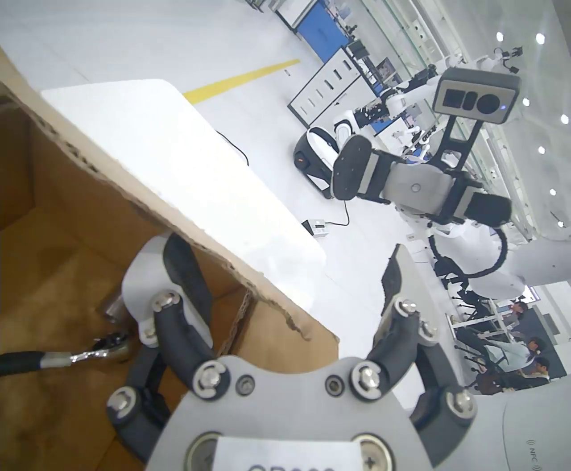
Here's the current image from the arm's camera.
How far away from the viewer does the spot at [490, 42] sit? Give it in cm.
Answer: 420.2
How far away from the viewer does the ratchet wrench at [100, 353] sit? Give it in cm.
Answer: 19.3
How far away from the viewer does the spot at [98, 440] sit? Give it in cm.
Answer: 17.8
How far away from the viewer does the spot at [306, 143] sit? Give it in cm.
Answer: 189.9
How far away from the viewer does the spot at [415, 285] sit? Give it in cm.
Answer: 8.8
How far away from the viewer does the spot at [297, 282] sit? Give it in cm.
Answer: 48.9
